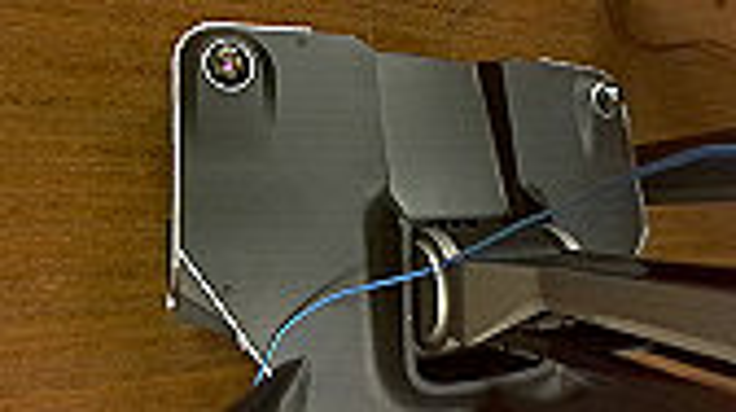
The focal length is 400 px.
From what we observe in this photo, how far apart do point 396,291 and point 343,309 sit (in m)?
0.057

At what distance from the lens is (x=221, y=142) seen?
0.412 meters

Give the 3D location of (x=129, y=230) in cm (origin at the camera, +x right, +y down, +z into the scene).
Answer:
(-34.3, 3.4, 57.1)

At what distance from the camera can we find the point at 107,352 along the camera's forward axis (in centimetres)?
55.8

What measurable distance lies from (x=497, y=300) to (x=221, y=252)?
0.863ft

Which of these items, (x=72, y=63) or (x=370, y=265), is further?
(x=72, y=63)

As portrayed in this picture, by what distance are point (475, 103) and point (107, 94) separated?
1.709 feet

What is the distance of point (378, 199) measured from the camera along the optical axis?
44.9 cm

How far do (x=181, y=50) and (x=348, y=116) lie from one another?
0.605 ft

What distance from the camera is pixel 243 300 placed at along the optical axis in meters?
0.391

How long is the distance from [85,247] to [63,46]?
0.918ft

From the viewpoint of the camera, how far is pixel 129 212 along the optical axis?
22.13 inches

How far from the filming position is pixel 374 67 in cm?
48.0

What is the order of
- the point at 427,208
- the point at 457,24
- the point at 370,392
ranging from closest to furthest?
the point at 370,392
the point at 427,208
the point at 457,24

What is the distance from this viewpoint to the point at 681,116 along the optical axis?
92.6 centimetres

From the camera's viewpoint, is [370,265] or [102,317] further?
[102,317]

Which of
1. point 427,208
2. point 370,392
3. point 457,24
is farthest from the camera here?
point 457,24

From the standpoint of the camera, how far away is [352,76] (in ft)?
1.539

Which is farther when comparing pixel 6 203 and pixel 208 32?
pixel 6 203

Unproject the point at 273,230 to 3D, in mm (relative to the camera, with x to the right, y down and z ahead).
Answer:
(-97, 25, 412)

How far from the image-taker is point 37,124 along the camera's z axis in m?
0.535

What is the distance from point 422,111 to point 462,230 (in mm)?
204

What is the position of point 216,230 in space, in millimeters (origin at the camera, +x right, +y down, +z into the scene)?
(-151, 24, 398)
